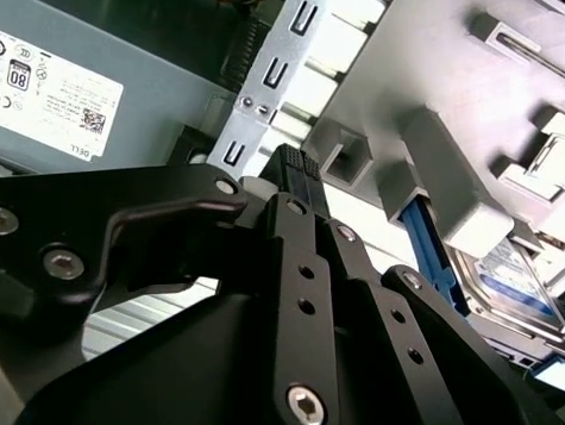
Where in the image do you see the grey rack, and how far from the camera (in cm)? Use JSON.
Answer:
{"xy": [445, 55], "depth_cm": 33.7}

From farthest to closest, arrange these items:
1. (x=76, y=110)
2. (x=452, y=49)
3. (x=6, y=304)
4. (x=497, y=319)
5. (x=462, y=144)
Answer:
1. (x=462, y=144)
2. (x=452, y=49)
3. (x=497, y=319)
4. (x=76, y=110)
5. (x=6, y=304)

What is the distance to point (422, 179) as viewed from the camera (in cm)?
31.3

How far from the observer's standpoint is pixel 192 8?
0.263 meters

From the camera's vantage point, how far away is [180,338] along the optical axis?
7.5 centimetres

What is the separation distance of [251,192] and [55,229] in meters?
0.064

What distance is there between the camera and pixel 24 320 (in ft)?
0.217

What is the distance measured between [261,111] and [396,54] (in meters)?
0.192

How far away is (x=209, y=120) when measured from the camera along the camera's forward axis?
0.662ft

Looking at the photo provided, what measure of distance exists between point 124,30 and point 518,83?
0.283 m

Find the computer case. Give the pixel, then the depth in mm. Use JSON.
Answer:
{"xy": [275, 67], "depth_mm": 175}

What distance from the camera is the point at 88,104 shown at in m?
0.198

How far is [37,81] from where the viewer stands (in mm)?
193

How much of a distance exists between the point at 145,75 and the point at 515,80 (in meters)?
0.275

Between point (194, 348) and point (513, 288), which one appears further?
point (513, 288)

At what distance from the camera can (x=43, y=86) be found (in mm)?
194

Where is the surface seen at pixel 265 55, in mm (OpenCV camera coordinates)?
(-6, -58, 172)

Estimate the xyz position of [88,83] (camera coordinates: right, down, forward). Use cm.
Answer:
(-8.2, -5.4, 19.4)

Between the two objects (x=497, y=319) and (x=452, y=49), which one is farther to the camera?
(x=452, y=49)

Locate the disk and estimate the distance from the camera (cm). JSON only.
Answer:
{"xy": [508, 281], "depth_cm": 31.7}
